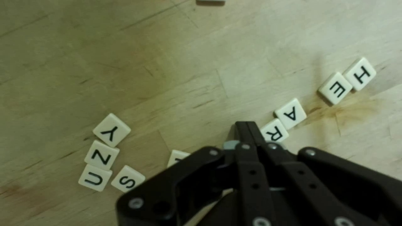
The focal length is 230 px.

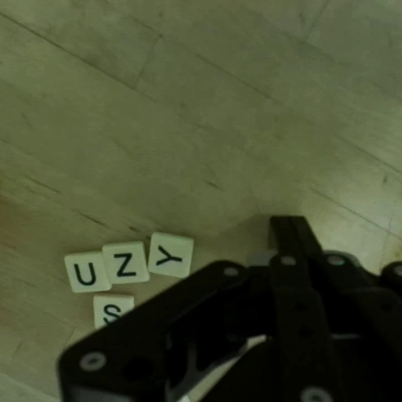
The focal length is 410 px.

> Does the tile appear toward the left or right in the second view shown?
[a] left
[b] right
a
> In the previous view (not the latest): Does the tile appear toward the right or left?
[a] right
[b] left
b
